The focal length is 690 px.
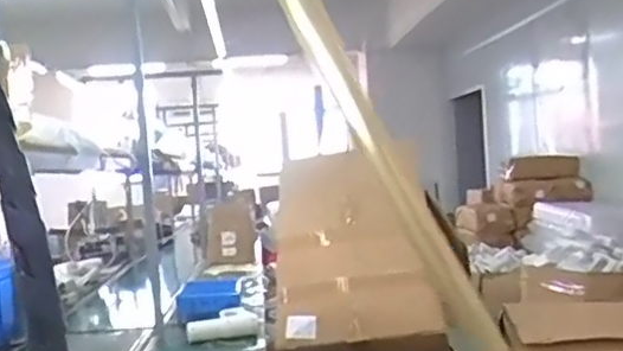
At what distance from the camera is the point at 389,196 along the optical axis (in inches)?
71.32

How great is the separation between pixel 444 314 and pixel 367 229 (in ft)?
1.07

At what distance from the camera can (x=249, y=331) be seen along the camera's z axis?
81.15 inches

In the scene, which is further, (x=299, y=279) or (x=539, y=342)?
(x=299, y=279)

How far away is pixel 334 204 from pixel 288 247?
30.7 cm

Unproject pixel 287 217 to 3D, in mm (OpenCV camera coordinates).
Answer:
(-77, 132, 2151)

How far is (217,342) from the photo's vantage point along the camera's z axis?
194.2cm

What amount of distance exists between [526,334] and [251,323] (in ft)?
2.59

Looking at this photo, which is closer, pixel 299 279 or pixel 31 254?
pixel 31 254

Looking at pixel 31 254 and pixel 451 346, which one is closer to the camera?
pixel 31 254

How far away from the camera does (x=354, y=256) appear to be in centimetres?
206.8

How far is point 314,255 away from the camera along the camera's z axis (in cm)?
217.6

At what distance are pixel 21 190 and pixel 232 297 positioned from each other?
2050 mm

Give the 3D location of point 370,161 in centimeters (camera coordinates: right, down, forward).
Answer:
(14.8, -3.3, 177.5)

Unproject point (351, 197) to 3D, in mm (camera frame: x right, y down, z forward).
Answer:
(109, 62, 1932)

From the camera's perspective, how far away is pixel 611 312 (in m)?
1.98

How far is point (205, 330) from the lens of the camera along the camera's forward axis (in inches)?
77.47

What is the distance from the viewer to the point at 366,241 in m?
1.99

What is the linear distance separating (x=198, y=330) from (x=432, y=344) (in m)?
0.66

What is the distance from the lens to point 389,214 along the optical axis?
6.079ft

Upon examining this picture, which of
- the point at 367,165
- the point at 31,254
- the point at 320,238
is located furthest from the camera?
the point at 320,238

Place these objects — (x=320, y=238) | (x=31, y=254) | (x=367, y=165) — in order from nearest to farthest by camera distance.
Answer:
(x=31, y=254), (x=367, y=165), (x=320, y=238)

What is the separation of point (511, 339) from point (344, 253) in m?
0.53
